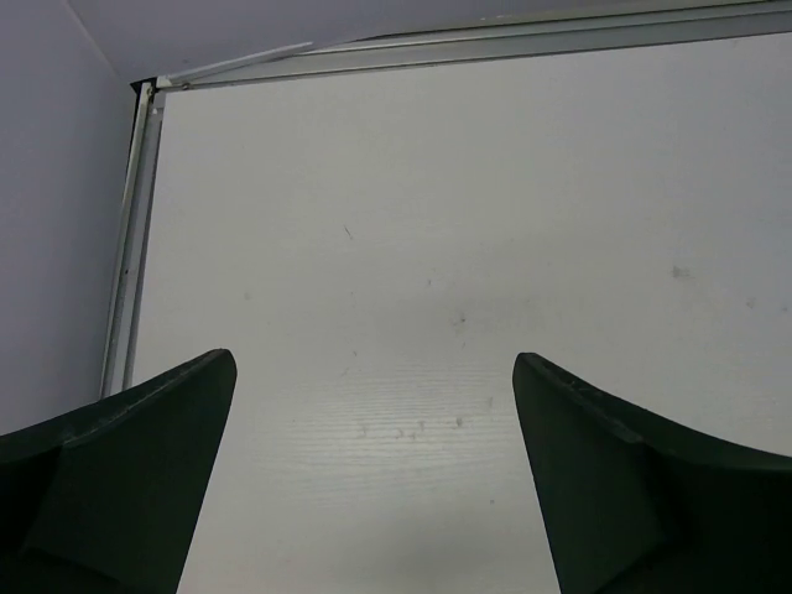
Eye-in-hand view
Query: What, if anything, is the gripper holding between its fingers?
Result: Nothing; the gripper is empty.
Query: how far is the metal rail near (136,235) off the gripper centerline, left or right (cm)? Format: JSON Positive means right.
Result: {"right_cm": -24.7}
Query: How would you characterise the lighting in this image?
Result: The lighting is rather dim, with a soft brighter patch on the pale surface.
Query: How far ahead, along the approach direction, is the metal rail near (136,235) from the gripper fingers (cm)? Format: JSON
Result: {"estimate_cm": 27.0}
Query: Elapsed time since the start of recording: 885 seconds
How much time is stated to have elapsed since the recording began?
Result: The stated elapsed time is 885 seconds.
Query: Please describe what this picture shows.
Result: The picture shows two dark gripper fingers over a pale, slightly marked flat surface, with metal strips along its left and top edges and plain greyish-purple surfaces beyond them.
